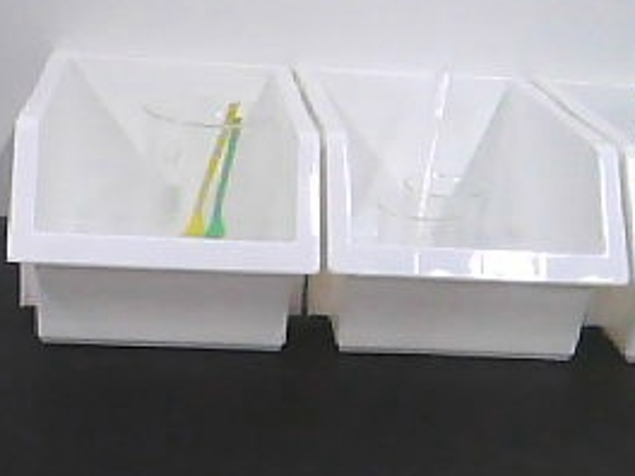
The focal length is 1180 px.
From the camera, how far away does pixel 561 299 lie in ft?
2.099

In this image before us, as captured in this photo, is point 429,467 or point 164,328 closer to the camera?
point 429,467

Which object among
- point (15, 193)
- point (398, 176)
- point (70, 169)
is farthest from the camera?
point (398, 176)

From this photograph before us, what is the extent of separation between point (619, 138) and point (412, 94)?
181 millimetres

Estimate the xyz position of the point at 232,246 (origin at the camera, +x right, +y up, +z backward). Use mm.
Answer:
(-43, -4, -597)

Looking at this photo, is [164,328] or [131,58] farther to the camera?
[131,58]

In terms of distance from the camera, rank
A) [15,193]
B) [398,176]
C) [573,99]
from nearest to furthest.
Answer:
[15,193] < [573,99] < [398,176]

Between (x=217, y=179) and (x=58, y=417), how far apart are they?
0.211m

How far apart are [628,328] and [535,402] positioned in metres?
0.086

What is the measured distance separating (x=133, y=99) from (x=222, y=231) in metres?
0.127

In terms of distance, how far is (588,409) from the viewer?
0.606m

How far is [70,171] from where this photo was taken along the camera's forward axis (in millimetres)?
682

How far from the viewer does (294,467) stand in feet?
1.725

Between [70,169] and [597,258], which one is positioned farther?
[70,169]

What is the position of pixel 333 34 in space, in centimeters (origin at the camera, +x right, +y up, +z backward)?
(1.0, 13.5, -80.5)

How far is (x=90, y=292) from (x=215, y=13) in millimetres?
257

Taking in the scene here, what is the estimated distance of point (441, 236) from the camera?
81.3 centimetres

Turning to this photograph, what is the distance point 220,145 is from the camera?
69.7cm

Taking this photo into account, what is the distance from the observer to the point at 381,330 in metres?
0.641

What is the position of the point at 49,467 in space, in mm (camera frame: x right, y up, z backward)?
(-116, -100, -506)

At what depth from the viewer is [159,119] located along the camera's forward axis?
0.793 m

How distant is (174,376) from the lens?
0.599 metres

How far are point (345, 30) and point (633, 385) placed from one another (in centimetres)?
31.1
